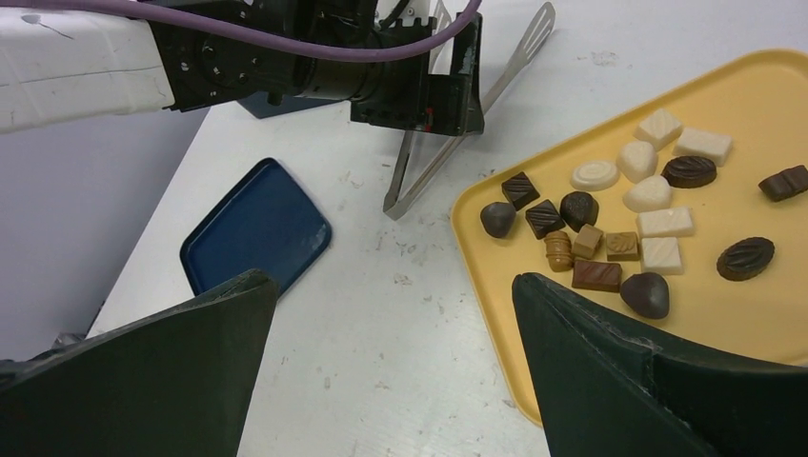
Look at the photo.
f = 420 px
<question>How far apart are the fingertips and the cream cube at [657, 130]? Report lengths in centimetres.</question>
<answer>~29.9cm</answer>
<question>Please estimate the fingertips' distance from the round cream-white chocolate at [595, 175]. Report lengths in centimetres.</question>
<answer>~26.6cm</answer>
<question>Tell me the along-axis distance from the gripper's tips to the yellow tray at [744, 102]. Report lengths in centimetres.</question>
<answer>~20.6cm</answer>
<question>How far is the yellow tray at [744, 102] displaced sideways from the gripper fingers? Report lengths in centimetres.</question>
<answer>Right: 28.0cm</answer>
